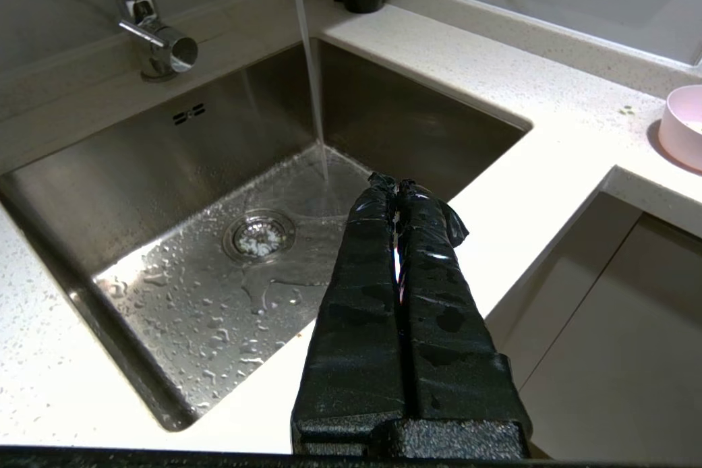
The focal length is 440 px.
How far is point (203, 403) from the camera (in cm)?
52.0
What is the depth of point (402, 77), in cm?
64.0
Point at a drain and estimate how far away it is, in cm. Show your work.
Position in the image: (259, 232)
Endpoints: (223, 236), (294, 236)
Size in pixels = 294 - 223 = 71 px
Real size: about 11.1 cm
Depth = focal length * real size / size in pixels = 440 * 11.1 / 71 = 68.8 cm
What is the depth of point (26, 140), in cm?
52.5
